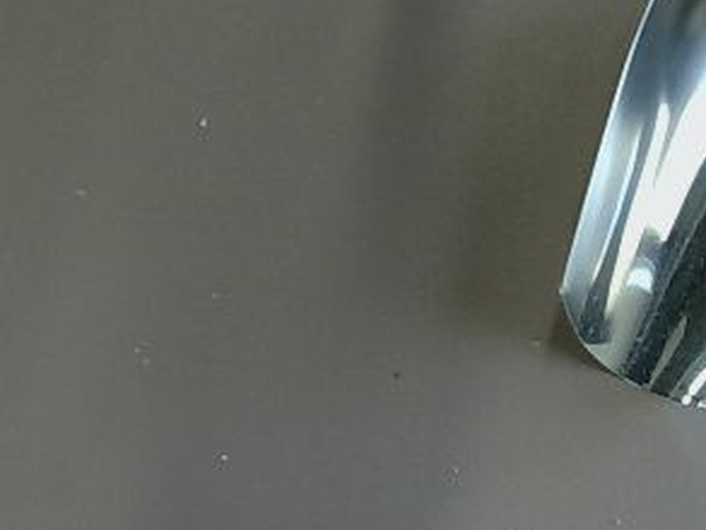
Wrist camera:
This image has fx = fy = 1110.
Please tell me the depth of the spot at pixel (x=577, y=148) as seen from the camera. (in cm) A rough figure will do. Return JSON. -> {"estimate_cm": 33}
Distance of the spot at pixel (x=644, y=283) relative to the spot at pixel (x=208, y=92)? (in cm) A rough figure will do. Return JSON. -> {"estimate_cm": 15}
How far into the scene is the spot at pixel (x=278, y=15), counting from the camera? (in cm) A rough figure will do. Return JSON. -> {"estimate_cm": 35}
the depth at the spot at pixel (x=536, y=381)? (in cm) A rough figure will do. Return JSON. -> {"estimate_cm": 33}
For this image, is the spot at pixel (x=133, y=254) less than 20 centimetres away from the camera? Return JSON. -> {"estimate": false}
